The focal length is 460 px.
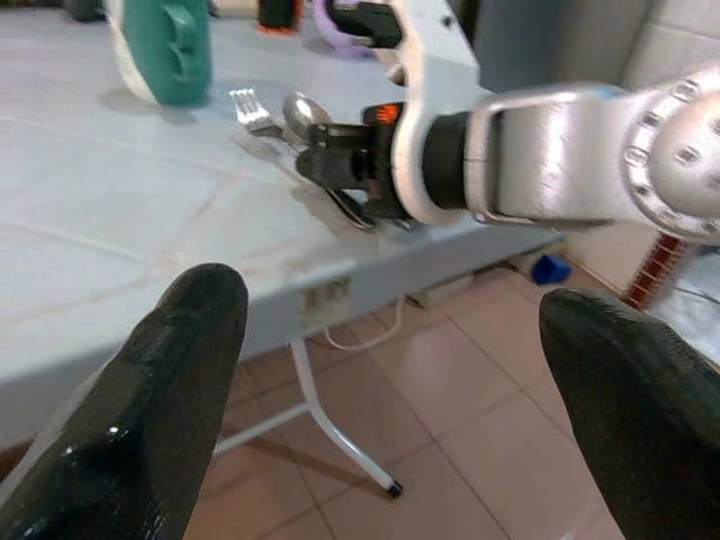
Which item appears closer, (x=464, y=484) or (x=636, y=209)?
(x=636, y=209)

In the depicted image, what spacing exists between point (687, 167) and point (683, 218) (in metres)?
0.017

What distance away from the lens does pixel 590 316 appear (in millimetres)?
81

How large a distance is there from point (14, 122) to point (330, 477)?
29.26 inches

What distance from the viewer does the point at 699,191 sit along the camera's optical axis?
14.1 centimetres

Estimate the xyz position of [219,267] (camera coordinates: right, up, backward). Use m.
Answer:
(-0.030, 0.001, -0.096)

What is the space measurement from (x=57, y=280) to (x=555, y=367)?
220mm

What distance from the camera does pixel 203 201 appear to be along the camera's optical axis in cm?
28.2

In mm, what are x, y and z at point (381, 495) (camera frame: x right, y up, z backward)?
(32, -417, -845)

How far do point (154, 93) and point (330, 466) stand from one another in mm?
723

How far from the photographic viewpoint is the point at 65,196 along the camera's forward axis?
27.2cm

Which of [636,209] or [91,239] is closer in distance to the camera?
[636,209]

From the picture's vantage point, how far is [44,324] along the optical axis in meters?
0.193

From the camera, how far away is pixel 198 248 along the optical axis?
0.245m

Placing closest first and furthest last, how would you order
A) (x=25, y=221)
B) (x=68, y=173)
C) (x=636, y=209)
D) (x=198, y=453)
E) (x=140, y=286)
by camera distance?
(x=198, y=453) < (x=636, y=209) < (x=140, y=286) < (x=25, y=221) < (x=68, y=173)

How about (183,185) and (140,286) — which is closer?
(140,286)

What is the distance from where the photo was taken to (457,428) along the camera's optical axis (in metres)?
0.940

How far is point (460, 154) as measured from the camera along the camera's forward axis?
19.1 centimetres

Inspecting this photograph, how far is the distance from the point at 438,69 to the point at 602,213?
0.313 ft

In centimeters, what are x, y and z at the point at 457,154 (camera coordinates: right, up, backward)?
(3.9, 4.8, -19.2)

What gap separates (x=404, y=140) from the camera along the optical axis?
20.0 centimetres

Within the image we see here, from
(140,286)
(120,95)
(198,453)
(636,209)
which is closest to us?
(198,453)

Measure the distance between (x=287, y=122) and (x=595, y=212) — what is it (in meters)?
0.281
